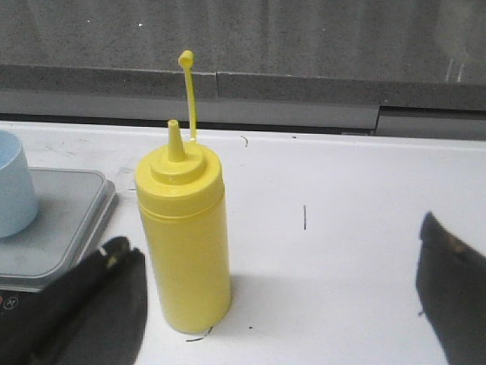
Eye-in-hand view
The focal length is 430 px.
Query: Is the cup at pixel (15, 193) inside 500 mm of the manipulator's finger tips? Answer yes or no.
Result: Yes.
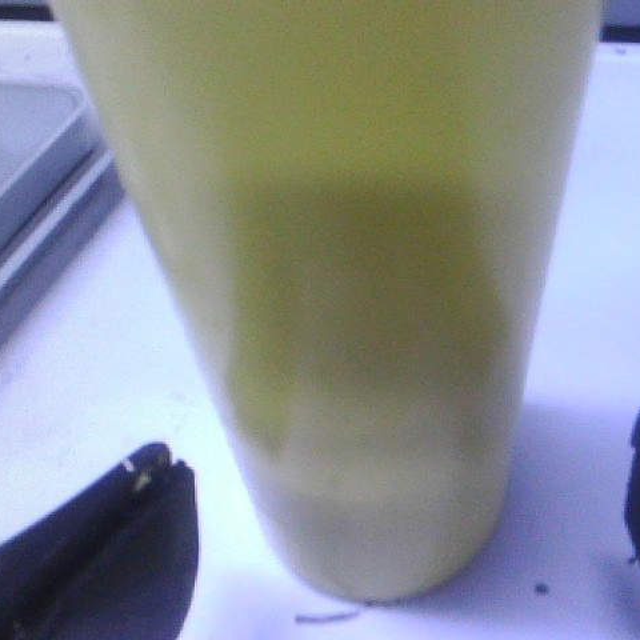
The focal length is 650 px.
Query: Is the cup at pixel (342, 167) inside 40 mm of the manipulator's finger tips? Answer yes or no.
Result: No.
